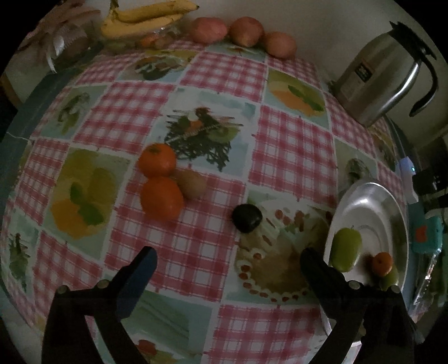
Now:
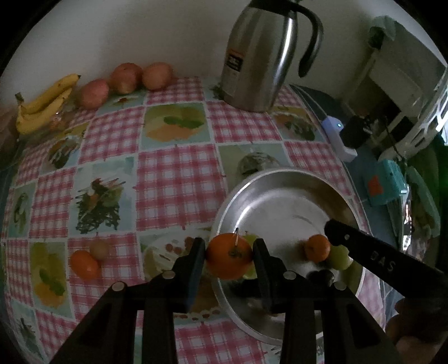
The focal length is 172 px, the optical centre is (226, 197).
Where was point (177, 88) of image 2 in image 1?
[296, 65]
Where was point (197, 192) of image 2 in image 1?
[315, 170]
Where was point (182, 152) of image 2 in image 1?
[305, 126]
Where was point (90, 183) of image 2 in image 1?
[193, 108]
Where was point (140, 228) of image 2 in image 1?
[253, 181]
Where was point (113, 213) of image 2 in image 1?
[220, 151]
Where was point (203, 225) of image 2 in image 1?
[314, 204]
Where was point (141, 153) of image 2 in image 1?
[264, 106]
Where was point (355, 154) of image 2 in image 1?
[416, 200]
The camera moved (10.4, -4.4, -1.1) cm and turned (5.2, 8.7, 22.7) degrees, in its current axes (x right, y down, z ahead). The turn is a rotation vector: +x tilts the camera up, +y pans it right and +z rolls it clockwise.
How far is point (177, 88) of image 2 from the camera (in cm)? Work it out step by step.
Same point in image 1: (296, 65)
Lens distortion: too large to triangulate
Depth: about 32.5 cm
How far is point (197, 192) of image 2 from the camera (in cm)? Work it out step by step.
Same point in image 1: (315, 170)
Lens distortion: too large to triangulate
Depth: about 22.8 cm
